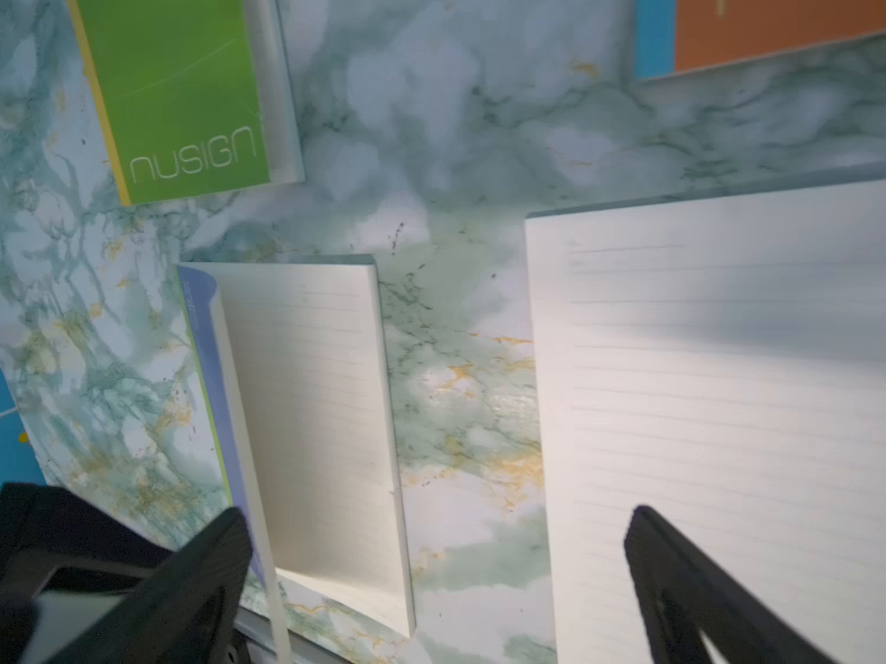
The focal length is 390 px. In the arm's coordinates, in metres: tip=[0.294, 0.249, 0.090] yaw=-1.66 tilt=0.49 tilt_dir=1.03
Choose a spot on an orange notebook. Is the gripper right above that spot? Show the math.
Orange notebook: pixel (815, 11)
Where the gripper would land: (505, 390)
Gap right in the picture ~ 0.074 m
Gap up in the picture ~ 0.116 m
Picture right, in the arm's axes = (cos(yaw), sin(yaw)) = (cos(-1.66), sin(-1.66)) = (-0.089, -0.996)
Picture up, in the arm's axes = (-sin(yaw), cos(yaw)) = (0.996, -0.089)
Move = gap right * picture right + gap up * picture up = 0.074 * (-0.089, -0.996) + 0.116 * (0.996, -0.089) = (0.109, -0.084) m
Target = tip + move = (0.294, 0.249) + (0.109, -0.084) = (0.403, 0.165) m
Distance to move = sqrt(0.109**2 + (-0.084)**2) = 0.138 m
Lined up (within 0.02 m)? 0.138 >= 0.02, so no
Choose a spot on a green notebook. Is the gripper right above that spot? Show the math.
Green notebook: pixel (179, 73)
Where the gripper would land: (505, 390)
Gap right in the picture ~ -0.168 m
Gap up in the picture ~ 0.128 m
Picture right, in the arm's axes = (cos(yaw), sin(yaw)) = (cos(-1.66), sin(-1.66)) = (-0.089, -0.996)
Picture up, in the arm's axes = (-sin(yaw), cos(yaw)) = (0.996, -0.089)
Move = gap right * picture right + gap up * picture up = -0.168 * (-0.089, -0.996) + 0.128 * (0.996, -0.089) = (0.142, 0.156) m
Target = tip + move = (0.294, 0.249) + (0.142, 0.156) = (0.436, 0.405) m
Distance to move = sqrt(0.142**2 + 0.156**2) = 0.211 m
Lined up (within 0.02 m)? 0.211 >= 0.02, so no
